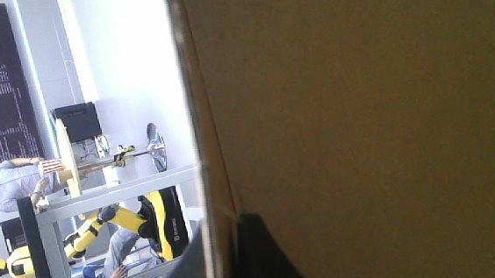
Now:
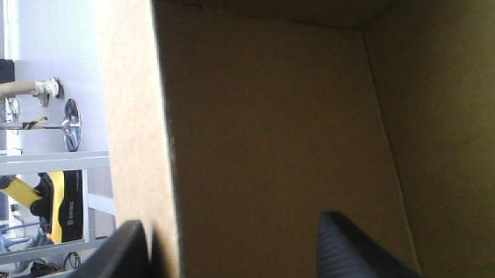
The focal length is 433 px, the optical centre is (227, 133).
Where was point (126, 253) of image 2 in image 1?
on the gripper
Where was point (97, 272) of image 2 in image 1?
on the gripper
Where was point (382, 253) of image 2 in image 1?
on the gripper
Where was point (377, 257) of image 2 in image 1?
on the gripper
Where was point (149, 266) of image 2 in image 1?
on the gripper
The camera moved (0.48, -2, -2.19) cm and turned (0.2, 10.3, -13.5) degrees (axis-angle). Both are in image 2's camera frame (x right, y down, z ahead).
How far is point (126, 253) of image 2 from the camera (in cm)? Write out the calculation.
Match in image 1: it moves with the camera, so can't triangulate
Depth by eye ≈ 9.8 cm
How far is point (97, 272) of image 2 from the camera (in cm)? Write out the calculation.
Match in image 1: it moves with the camera, so can't triangulate
Depth by eye ≈ 8.9 cm
